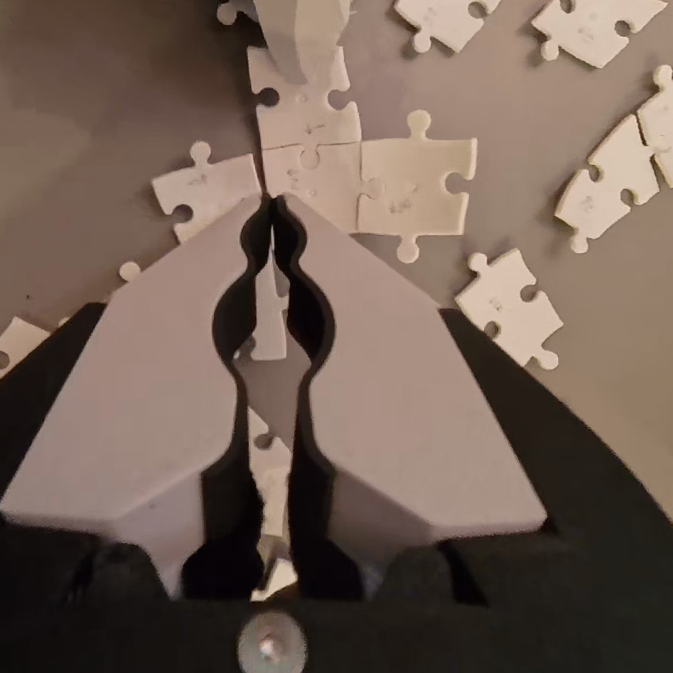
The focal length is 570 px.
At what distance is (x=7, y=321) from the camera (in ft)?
0.491

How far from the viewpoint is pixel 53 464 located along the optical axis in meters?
0.069

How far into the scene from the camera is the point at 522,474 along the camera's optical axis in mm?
76

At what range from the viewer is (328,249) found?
0.109 m

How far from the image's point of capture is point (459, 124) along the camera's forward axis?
0.170 m

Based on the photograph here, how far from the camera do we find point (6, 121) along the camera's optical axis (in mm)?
139

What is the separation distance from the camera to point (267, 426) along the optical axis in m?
0.172

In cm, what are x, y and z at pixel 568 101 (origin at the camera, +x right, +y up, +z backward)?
(7.0, 7.4, -17.7)

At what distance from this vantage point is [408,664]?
0.054 m

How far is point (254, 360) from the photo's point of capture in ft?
0.552
